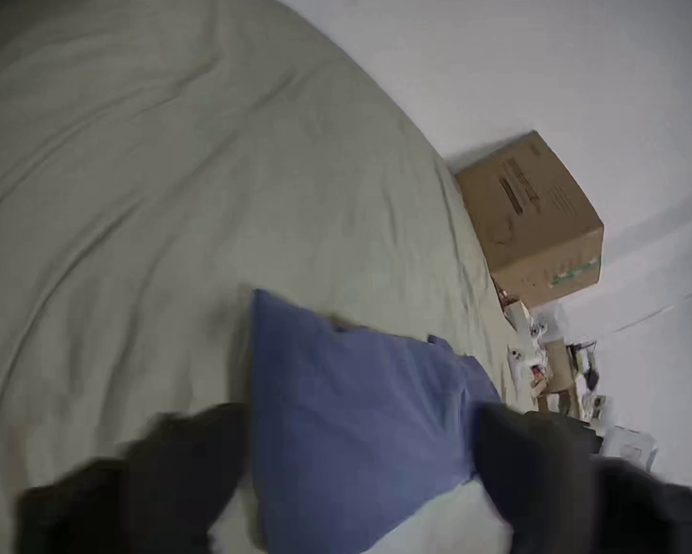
what is distance of the spot at pixel (573, 138) to the camera
A: 0.94 m
B: 1.91 m
=> A: 0.94 m
How far away does the spot at pixel (348, 174) sit from the point where this was shot?
A: 0.21 m
B: 0.58 m
C: 0.35 m
D: 0.13 m
=> C: 0.35 m
Now find how far the spot at pixel (213, 229) is from the spot at pixel (247, 177).
A: 0.14 m
B: 0.03 m
C: 0.01 m
D: 0.07 m
=> D: 0.07 m
Tell me the distance between the camera and the spot at pixel (247, 177).
A: 0.38 m
B: 0.21 m
C: 0.12 m
=> B: 0.21 m
Is the spot at pixel (310, 293) nearer than 0.1 m to the camera or not?
A: No
B: Yes
=> A: No
Range to the spot at pixel (364, 91)?
A: 1.18 m
B: 0.35 m
C: 0.64 m
=> C: 0.64 m
Compare the depth of the spot at pixel (213, 229) and the spot at pixel (486, 160). Which is farther?
A: the spot at pixel (486, 160)
B: the spot at pixel (213, 229)
=> A: the spot at pixel (486, 160)
